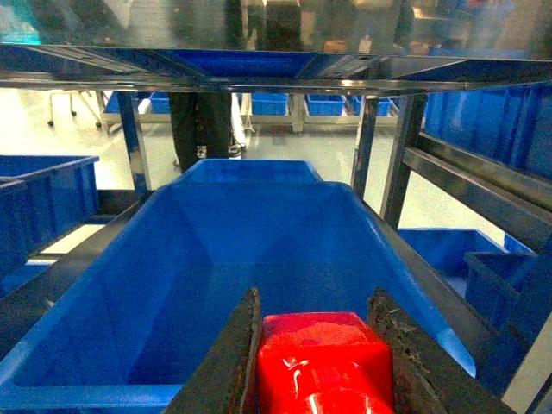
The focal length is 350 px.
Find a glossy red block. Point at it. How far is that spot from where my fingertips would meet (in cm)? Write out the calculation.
Where the fingertips would meet: pixel (311, 294), depth ≈ 10.1 cm
Glossy red block: pixel (323, 363), depth ≈ 7.5 cm
Forward = object depth − fingertip depth = 7.5 − 10.1 = -2.6 cm
Right of the fingertips ≈ 0.0 cm
Down from the fingertips ≈ 0.9 cm
Total distance = √(forward² + right² + down²) = √((-2.6)² + 0.0² + 0.9²) = 2.8 cm
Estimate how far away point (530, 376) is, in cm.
35.3
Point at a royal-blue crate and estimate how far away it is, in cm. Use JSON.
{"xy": [216, 260], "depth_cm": 66.3}
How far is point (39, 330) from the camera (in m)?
0.269
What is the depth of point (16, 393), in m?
0.219
